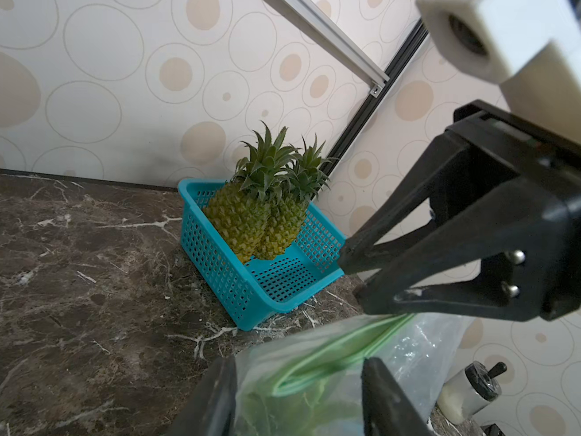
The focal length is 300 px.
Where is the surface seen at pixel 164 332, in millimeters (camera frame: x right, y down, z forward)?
(-166, 141, 405)

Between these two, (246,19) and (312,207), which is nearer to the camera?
(246,19)

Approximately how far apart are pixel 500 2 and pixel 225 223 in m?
0.43

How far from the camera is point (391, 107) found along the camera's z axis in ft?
2.77

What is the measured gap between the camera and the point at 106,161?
0.56 m

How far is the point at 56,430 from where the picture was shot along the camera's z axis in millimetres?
280

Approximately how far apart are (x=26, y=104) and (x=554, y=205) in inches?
23.87

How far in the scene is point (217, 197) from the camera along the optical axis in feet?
1.60

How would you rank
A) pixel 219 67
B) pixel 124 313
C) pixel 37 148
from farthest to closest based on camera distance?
1. pixel 219 67
2. pixel 37 148
3. pixel 124 313

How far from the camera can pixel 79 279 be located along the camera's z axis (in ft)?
1.28

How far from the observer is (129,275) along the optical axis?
1.425 feet

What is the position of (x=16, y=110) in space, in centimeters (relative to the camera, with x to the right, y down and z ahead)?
(-40.1, -14.8, 43.6)

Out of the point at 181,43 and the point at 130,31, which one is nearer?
the point at 130,31

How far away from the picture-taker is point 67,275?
384 mm

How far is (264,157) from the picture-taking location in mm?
456

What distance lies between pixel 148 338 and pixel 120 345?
3.3 centimetres

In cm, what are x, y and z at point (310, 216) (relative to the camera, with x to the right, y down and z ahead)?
(4.9, -0.6, 73.1)

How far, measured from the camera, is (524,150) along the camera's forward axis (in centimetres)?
12.4

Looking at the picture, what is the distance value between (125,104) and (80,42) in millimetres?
107

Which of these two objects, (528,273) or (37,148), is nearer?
(528,273)

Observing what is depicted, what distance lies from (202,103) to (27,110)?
0.888ft

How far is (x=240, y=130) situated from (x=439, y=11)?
2.100 feet

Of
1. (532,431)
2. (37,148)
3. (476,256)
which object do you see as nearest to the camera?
(476,256)
